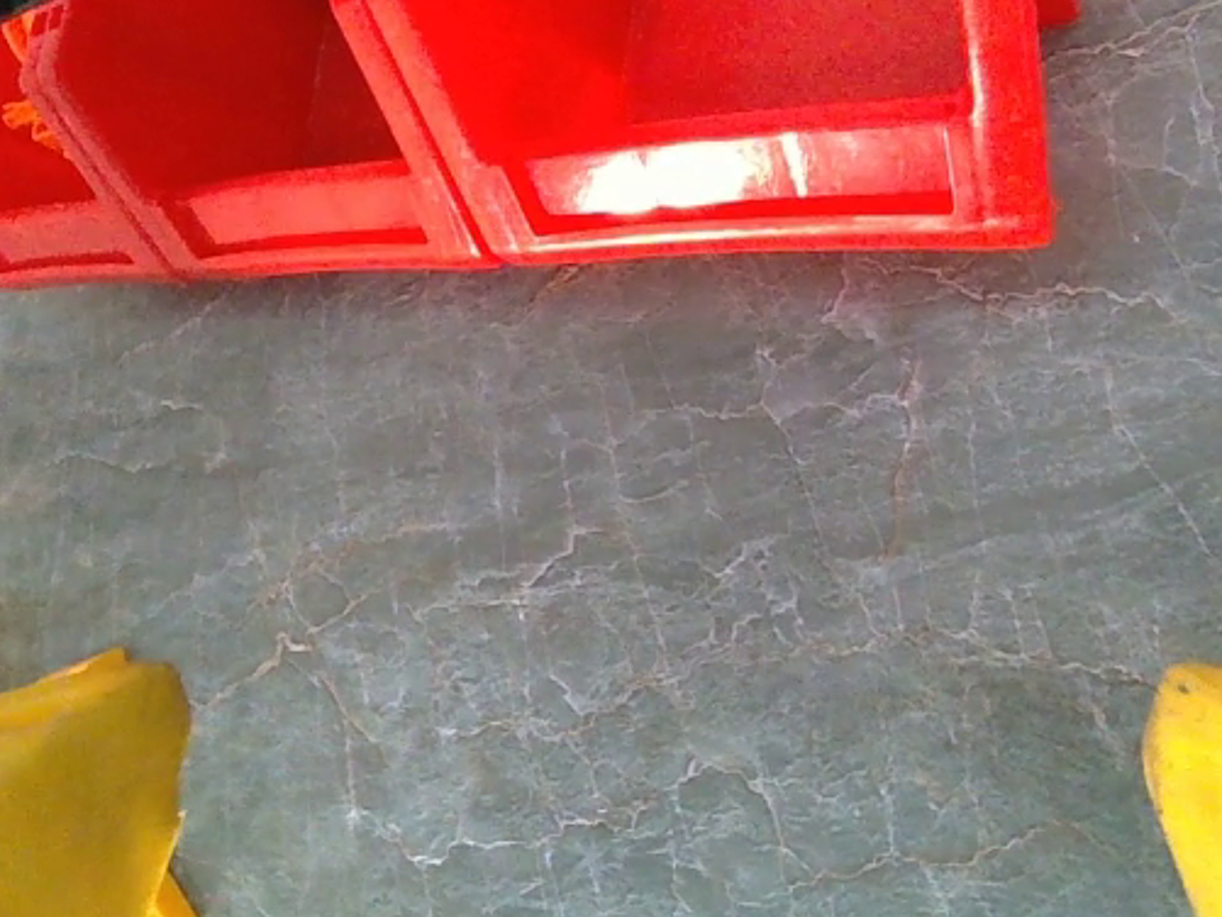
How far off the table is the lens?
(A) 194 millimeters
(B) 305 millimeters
A
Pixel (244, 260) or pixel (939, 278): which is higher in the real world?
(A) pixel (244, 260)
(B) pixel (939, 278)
A
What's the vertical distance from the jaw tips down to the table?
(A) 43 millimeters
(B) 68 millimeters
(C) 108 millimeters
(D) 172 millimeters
C
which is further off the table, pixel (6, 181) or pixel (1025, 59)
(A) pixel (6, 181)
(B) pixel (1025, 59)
B
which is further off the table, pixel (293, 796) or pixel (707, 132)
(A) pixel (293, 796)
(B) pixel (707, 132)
B
